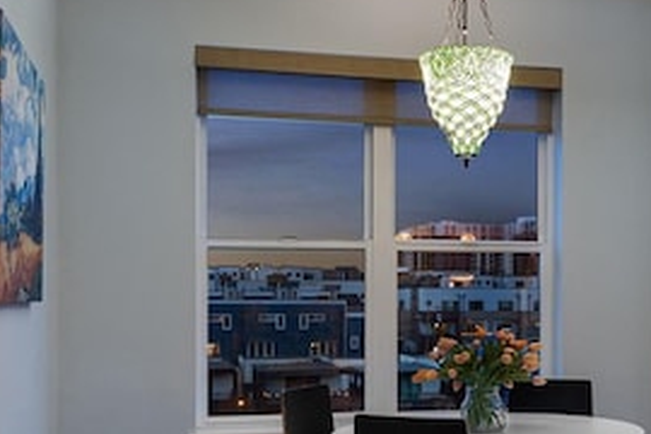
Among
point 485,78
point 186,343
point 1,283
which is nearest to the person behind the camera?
point 1,283

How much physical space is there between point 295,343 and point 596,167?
5.65 feet

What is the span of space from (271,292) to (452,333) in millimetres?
906

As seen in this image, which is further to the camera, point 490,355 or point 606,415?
point 606,415

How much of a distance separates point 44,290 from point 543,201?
94.8 inches

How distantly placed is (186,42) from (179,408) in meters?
1.64

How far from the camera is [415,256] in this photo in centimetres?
467

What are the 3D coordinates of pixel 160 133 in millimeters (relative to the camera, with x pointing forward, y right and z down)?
(4459, -721, -358)

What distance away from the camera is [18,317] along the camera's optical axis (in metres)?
3.23

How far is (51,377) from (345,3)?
213cm

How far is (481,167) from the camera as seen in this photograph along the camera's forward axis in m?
4.82

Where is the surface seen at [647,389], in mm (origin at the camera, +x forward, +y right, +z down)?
(4581, 1616, 860)

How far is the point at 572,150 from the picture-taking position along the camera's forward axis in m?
4.66

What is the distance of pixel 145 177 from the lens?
4429 millimetres

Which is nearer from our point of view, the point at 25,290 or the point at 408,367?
the point at 25,290

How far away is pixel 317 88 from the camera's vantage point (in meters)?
4.60

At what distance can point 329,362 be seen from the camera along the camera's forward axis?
459 centimetres

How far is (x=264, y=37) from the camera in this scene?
4.55 m

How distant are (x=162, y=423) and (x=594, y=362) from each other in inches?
81.7

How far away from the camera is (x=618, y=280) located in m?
4.64

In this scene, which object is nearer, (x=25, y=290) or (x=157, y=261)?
(x=25, y=290)

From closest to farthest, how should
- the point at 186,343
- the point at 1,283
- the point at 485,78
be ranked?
the point at 1,283 → the point at 485,78 → the point at 186,343

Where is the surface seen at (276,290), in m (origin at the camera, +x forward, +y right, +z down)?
(4.61, -0.23, 0.36)
